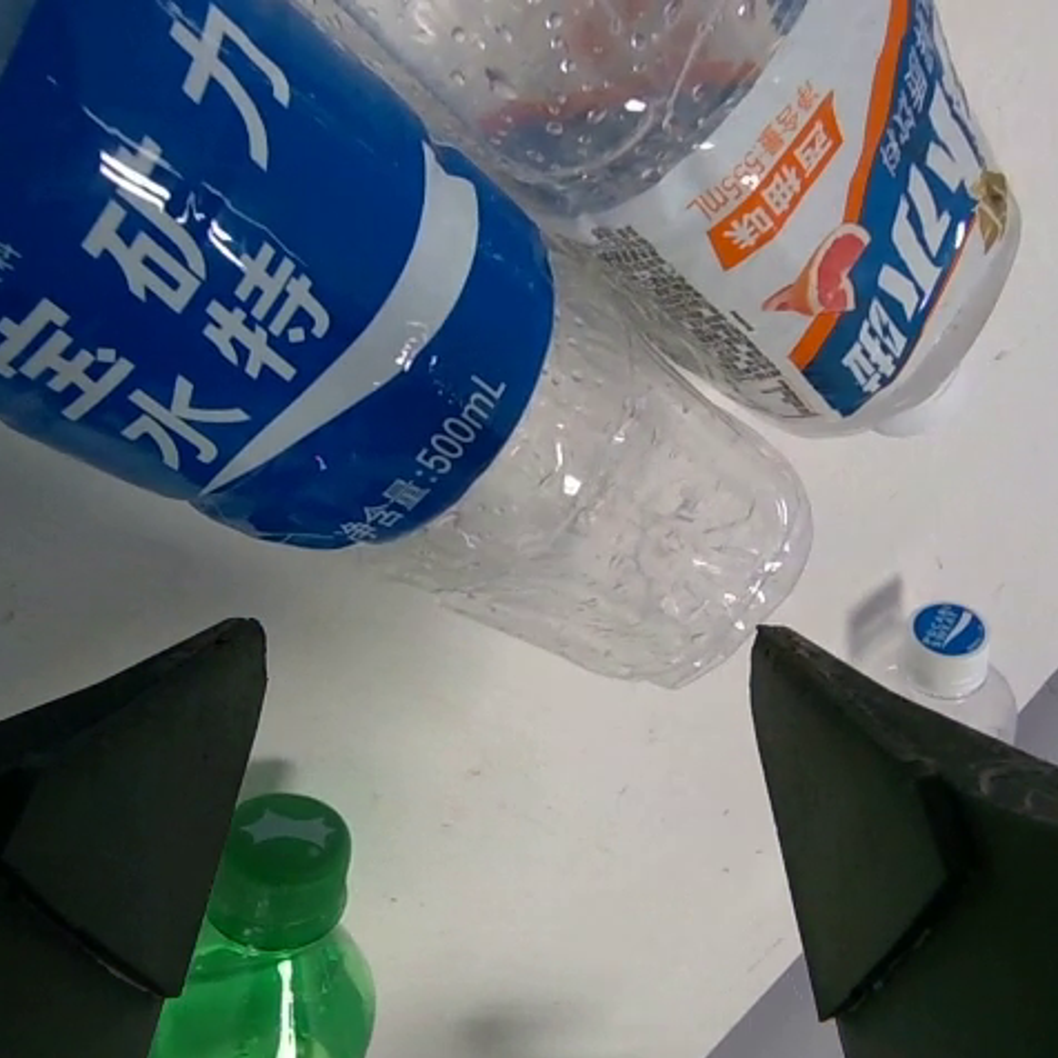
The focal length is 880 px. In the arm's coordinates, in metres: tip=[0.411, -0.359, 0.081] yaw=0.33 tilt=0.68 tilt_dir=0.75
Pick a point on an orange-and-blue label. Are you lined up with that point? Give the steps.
Orange-and-blue label: at (819, 201)
Spot straight below the gripper: (350, 490)
Offset right in the picture ≈ 0.049 m
Offset up in the picture ≈ 0.067 m
Picture right, in the arm's axes = (cos(yaw), sin(yaw)) = (cos(0.33), sin(0.33)) = (0.946, 0.324)
Picture up, in the arm's axes = (-sin(yaw), cos(yaw)) = (-0.324, 0.946)
Move = offset right × picture right + offset up × picture up = 0.049 × (0.946, 0.324) + 0.067 × (-0.324, 0.946) = (0.025, 0.079) m
Goal = tip + move = (0.411, -0.359) + (0.025, 0.079) = (0.436, -0.280) m
Distance to move = √(0.025² + 0.079²) = 0.083 m
Lined up (within 0.02 m)? 0.083 ≥ 0.02, so no
